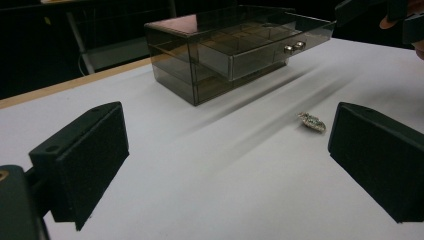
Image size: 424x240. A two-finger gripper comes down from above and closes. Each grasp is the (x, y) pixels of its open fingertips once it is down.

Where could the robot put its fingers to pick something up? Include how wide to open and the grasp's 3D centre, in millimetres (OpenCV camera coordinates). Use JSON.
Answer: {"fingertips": [[305, 140], [315, 113]], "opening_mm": 65, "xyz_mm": [127, 7, 279]}

